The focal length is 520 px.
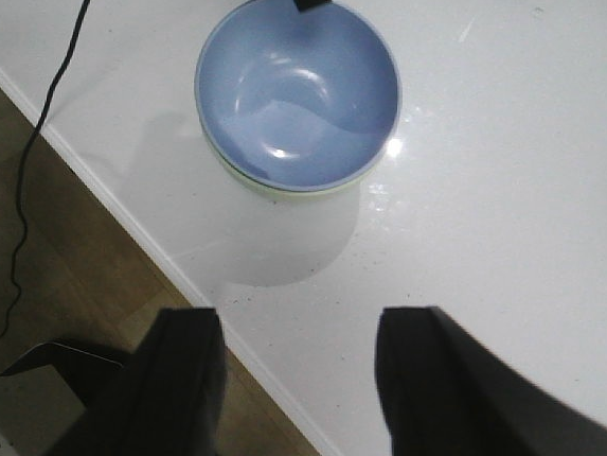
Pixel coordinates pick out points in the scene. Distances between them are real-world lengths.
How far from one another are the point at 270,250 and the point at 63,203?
0.957 m

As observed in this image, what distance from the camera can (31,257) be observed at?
3.679ft

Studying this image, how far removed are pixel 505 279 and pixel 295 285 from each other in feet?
0.491

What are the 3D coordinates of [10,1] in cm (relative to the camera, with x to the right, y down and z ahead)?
(-25.1, -19.4, 43.6)

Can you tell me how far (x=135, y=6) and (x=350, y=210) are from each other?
0.853 ft

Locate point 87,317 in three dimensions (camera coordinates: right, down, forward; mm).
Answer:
(-448, 185, 1083)

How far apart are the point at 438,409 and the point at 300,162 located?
306mm

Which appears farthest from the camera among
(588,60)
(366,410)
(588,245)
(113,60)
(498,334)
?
(588,60)

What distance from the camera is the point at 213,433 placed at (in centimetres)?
10.1

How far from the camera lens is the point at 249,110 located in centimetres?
38.2

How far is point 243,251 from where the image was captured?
0.370 metres

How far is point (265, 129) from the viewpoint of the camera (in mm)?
386

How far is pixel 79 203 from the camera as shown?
1173mm

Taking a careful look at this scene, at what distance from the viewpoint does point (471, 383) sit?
8.6 centimetres

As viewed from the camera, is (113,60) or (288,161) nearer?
(288,161)

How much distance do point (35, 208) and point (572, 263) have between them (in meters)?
1.114

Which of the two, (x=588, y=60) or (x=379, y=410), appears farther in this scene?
(x=588, y=60)

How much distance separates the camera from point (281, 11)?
1.145ft

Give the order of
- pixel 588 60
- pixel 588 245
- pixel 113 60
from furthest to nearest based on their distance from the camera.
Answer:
pixel 588 60 > pixel 113 60 > pixel 588 245

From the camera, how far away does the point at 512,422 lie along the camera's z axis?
7.5 centimetres

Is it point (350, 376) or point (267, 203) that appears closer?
point (350, 376)

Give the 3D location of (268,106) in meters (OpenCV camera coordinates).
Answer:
(-0.026, -0.091, 0.386)

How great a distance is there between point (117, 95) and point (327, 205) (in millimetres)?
190
